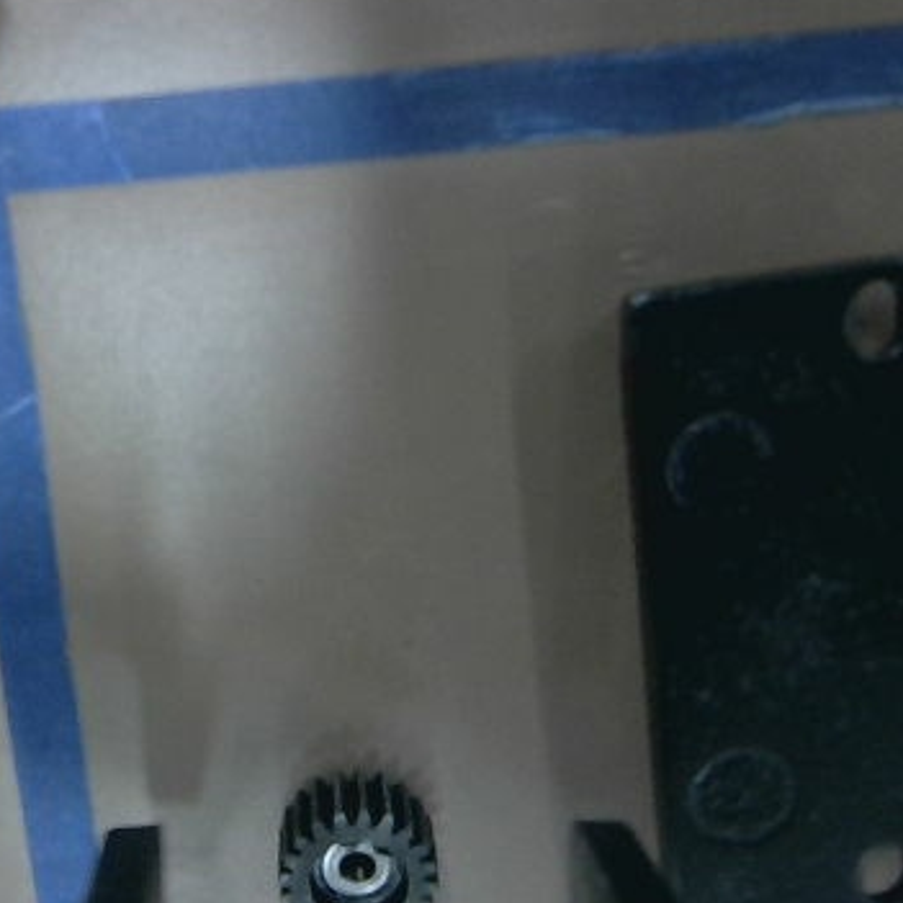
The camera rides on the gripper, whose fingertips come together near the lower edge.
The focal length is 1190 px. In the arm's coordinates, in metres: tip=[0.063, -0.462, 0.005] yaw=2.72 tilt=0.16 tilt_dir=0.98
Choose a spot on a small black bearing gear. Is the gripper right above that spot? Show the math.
Small black bearing gear: at (358, 852)
Where the gripper would land: (363, 874)
Gap right in the picture ~ 0.000 m
Gap up in the picture ~ 0.003 m
Picture right, in the arm's axes = (cos(yaw), sin(yaw)) = (cos(2.72), sin(2.72)) = (-0.912, 0.409)
Picture up, in the arm's axes = (-sin(yaw), cos(yaw)) = (-0.409, -0.912)
Move = gap right * picture right + gap up * picture up = 0.000 * (-0.912, 0.409) + 0.003 * (-0.409, -0.912) = (-0.001, -0.003) m
Goal = tip + move = (0.063, -0.462) + (-0.001, -0.003) = (0.062, -0.465) m
Length of the move = sqrt((-0.001)**2 + (-0.003)**2) = 0.003 m
Lined up (within 0.02 m)? 0.003 < 0.02, so yes
